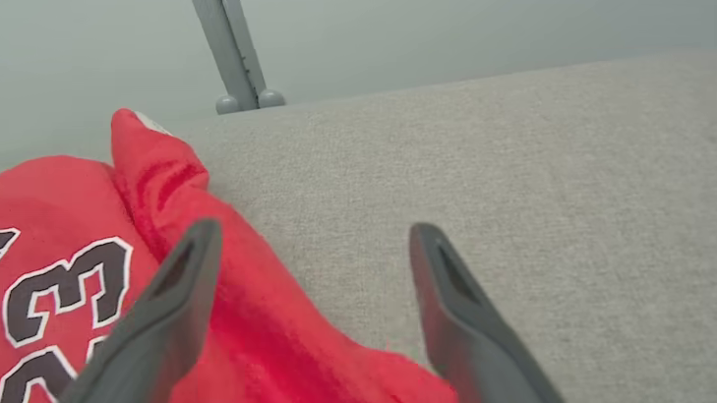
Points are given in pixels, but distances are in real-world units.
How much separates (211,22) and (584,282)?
0.617 metres

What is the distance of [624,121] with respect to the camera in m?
0.302

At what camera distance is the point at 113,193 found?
273 mm

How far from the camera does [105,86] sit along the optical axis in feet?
2.418

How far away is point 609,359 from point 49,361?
0.778 ft

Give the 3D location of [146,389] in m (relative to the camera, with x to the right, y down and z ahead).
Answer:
(-0.031, 0.027, 0.067)

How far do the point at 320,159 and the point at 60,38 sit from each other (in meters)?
0.599

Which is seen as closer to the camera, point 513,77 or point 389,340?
point 389,340

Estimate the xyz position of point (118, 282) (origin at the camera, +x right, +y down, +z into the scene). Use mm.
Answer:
(-111, 38, 214)

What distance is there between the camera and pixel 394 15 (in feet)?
2.106

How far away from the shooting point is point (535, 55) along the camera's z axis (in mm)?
662

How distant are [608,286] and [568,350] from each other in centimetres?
3.8

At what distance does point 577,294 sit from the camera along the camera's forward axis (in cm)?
20.7

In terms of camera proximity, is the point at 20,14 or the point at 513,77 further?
the point at 20,14

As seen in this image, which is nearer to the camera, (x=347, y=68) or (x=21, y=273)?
(x=21, y=273)

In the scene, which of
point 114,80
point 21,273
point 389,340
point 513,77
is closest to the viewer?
point 389,340

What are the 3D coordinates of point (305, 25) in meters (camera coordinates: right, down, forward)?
(-0.073, -0.242, 0.659)

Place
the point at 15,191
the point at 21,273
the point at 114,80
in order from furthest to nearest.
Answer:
the point at 114,80, the point at 15,191, the point at 21,273

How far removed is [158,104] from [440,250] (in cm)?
75.1

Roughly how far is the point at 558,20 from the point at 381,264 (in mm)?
532

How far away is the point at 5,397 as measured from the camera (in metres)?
0.204

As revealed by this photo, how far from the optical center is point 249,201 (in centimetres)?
29.4

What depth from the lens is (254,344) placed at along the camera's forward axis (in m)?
0.191
